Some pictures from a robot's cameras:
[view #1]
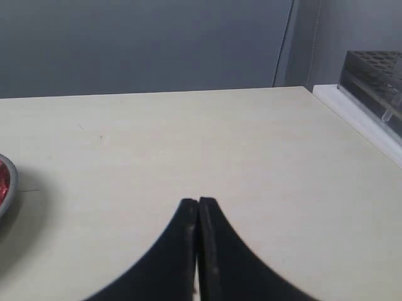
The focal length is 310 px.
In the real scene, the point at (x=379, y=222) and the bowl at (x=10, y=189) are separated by 42.6 cm, point to point.
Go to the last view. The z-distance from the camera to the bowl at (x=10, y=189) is 34.5 cm.
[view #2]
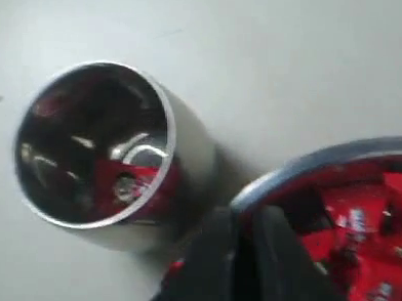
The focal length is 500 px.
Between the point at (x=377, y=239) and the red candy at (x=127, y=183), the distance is 11.3 cm.
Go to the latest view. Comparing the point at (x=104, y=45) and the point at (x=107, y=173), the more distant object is the point at (x=104, y=45).
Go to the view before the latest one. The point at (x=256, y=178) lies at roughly 43.3 cm from the camera.
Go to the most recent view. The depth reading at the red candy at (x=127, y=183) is 23.5 cm.
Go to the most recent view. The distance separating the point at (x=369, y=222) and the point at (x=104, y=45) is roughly 18.1 cm.
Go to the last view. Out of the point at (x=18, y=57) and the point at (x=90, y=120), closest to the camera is the point at (x=90, y=120).
